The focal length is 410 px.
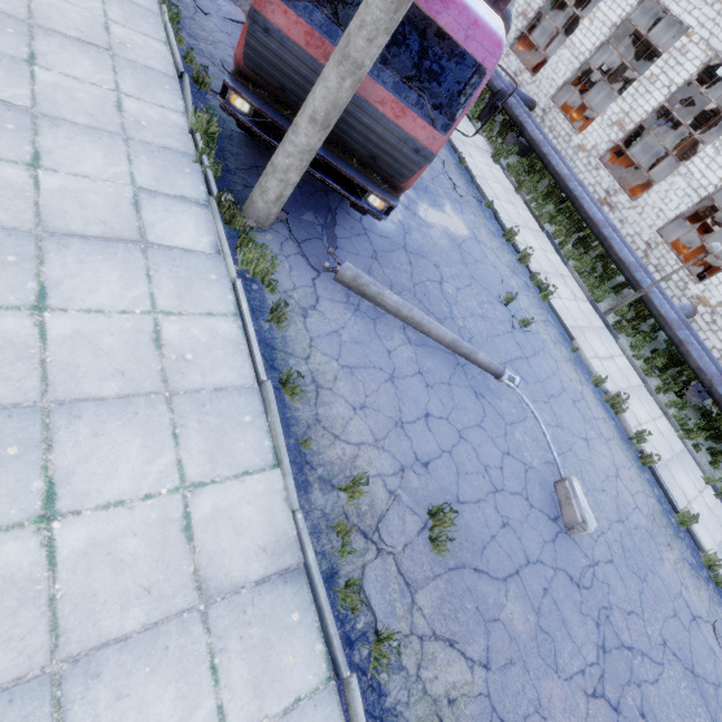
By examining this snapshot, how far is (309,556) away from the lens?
4229 mm

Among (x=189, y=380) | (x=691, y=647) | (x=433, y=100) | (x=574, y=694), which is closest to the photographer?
(x=189, y=380)

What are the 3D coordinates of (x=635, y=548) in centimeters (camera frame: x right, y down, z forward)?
(507, 344, 769)

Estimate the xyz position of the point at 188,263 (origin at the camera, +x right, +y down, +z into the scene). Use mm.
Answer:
(-2207, -1262, 5335)

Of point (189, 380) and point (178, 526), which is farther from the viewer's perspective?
point (189, 380)

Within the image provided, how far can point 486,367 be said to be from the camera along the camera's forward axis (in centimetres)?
759

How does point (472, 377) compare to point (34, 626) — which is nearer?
point (34, 626)

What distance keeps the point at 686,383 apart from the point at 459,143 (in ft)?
37.9

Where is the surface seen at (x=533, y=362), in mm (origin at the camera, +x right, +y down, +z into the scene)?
(3834, 9, 9104)

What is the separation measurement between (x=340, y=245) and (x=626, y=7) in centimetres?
2098

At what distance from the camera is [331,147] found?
5.94m

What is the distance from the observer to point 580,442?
8.48m

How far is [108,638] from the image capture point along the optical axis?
3277 mm

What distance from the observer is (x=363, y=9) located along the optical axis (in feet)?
13.2

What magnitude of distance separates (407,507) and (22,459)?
3969mm

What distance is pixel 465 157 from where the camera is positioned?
13762 millimetres

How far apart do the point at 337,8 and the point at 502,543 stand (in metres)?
8.03

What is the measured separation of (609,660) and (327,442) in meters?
5.13

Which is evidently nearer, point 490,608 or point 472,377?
point 490,608

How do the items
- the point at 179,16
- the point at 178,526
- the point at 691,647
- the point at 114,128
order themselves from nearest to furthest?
1. the point at 178,526
2. the point at 114,128
3. the point at 691,647
4. the point at 179,16

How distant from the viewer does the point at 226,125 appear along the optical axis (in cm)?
723

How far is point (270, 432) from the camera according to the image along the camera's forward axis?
15.8ft

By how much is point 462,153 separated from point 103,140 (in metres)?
10.9
